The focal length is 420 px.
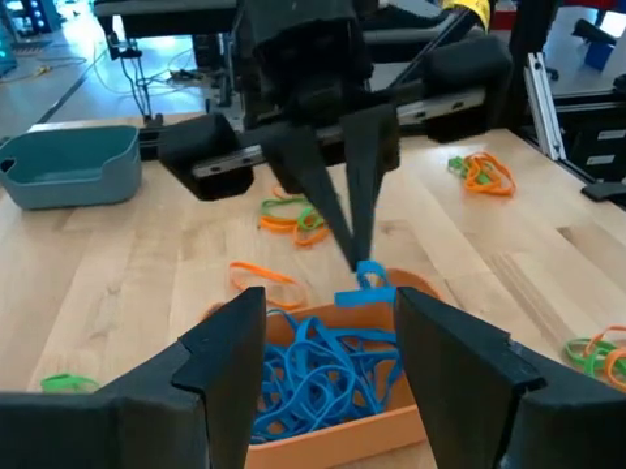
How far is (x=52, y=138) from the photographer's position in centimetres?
51.3

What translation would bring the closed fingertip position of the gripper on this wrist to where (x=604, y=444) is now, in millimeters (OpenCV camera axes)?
(26, 3, -63)

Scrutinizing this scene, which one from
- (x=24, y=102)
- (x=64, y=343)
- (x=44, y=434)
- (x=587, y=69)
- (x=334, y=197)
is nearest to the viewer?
(x=44, y=434)

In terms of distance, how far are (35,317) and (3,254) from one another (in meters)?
0.12

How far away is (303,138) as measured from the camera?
21.7 centimetres

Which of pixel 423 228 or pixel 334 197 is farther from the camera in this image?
pixel 423 228

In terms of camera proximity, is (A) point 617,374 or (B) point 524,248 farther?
(B) point 524,248

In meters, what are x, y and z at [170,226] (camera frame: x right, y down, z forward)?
(-0.152, -0.009, 0.444)

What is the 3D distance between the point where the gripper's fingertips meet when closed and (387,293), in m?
0.10

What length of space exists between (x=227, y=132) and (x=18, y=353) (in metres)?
0.24

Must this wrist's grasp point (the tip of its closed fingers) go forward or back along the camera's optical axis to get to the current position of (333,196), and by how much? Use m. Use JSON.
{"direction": "forward", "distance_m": 0.105}

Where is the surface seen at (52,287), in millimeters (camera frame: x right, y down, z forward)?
(-233, 47, 367)

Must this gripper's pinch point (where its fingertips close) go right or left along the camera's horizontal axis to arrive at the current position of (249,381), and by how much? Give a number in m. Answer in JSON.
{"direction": "left", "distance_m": 0.018}

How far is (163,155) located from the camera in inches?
8.92

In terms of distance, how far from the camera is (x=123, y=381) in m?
0.06

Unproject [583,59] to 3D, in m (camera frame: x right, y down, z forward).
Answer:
(2.325, -1.509, 3.712)

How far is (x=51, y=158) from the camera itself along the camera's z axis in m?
0.52

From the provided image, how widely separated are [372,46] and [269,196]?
54.5cm

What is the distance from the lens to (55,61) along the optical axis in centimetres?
409.3

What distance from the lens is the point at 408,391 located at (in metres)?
0.28

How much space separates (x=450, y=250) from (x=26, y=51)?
5.44 metres

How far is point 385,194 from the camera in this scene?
1.607 ft

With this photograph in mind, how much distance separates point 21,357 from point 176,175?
7.86 inches

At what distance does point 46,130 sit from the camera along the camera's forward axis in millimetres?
509

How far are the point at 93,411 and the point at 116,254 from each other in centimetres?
41.0

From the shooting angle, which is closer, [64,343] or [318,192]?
[318,192]

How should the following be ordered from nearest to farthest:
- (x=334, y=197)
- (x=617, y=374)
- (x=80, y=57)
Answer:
(x=334, y=197), (x=617, y=374), (x=80, y=57)
